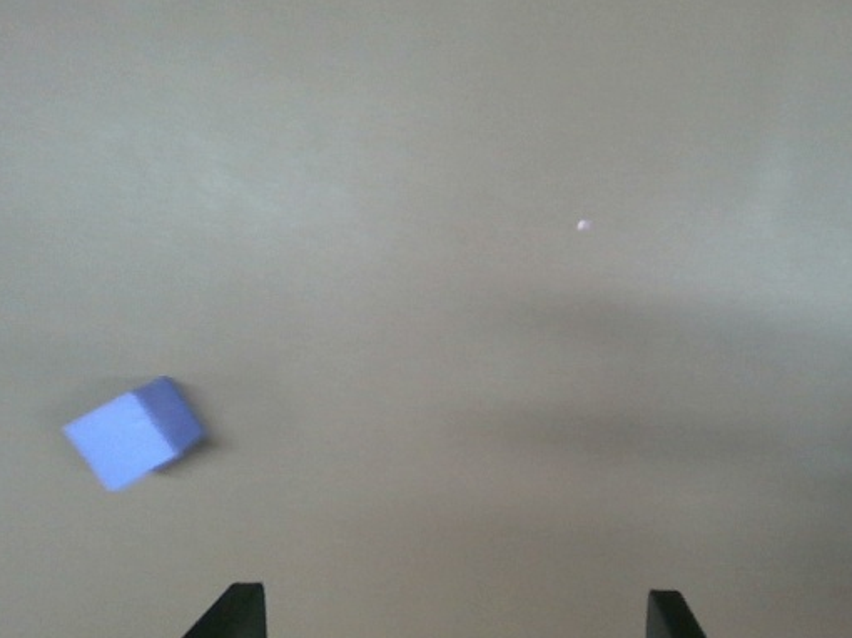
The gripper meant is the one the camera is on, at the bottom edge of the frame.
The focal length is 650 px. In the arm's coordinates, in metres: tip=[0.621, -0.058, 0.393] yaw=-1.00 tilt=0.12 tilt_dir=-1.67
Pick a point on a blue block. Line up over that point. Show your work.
Blue block: at (142, 430)
Spot straight below the gripper: (441, 375)
Offset right in the image ≈ -0.227 m
Offset up in the image ≈ -0.024 m
Image right, in the arm's axes = (cos(yaw), sin(yaw)) = (cos(-1.00), sin(-1.00)) = (0.540, -0.841)
Image up, in the arm's axes = (-sin(yaw), cos(yaw)) = (0.841, 0.540)
Move = offset right × image right + offset up × image up = -0.227 × (0.540, -0.841) + (-0.024) × (0.841, 0.540) = (-0.143, 0.178) m
New position = tip + move = (0.621, -0.058) + (-0.143, 0.178) = (0.478, 0.120) m
Distance to move = √((-0.143)² + 0.178²) = 0.228 m
Lined up before moving (within 0.02 m)? 0.228 ≥ 0.02, so no
